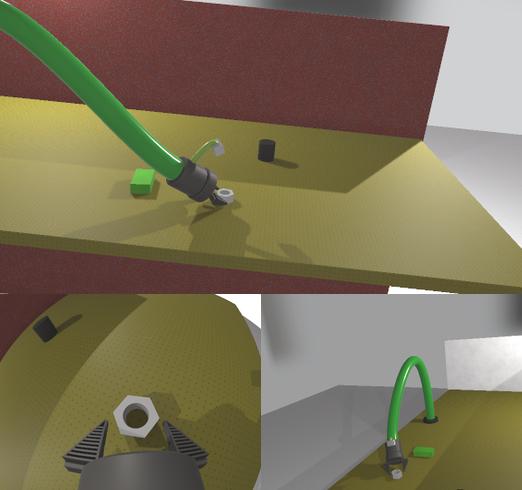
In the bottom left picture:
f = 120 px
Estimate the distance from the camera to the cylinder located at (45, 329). 19.5 cm
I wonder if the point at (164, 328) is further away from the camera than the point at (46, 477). yes
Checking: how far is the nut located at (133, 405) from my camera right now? 11.7 cm
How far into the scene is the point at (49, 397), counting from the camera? 15.1 cm
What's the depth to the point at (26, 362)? 20.9 cm
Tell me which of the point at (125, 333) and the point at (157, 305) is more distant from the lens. the point at (157, 305)
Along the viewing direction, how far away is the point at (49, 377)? 16.9 cm
